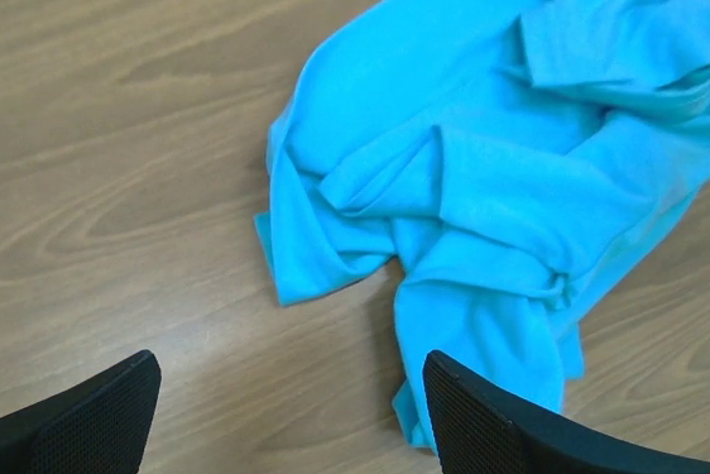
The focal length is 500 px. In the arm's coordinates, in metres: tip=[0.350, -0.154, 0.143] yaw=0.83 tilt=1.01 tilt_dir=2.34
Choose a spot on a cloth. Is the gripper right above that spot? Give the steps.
Cloth: pixel (579, 134)
Spot straight below the gripper: (273, 363)
Error right in the picture ≈ 0.180 m
Error up in the picture ≈ 0.135 m
Picture right, in the arm's axes = (cos(yaw), sin(yaw)) = (cos(0.83), sin(0.83)) = (0.675, 0.738)
Picture up, in the arm's axes = (-sin(yaw), cos(yaw)) = (-0.738, 0.675)
Move = error right · picture right + error up · picture up = 0.180 · (0.675, 0.738) + 0.135 · (-0.738, 0.675) = (0.022, 0.224) m
New position = tip + move = (0.350, -0.154) + (0.022, 0.224) = (0.372, 0.070) m
Distance to move = √(0.022² + 0.224²) = 0.225 m
Lined up (within 0.02 m)? 0.225 ≥ 0.02, so no
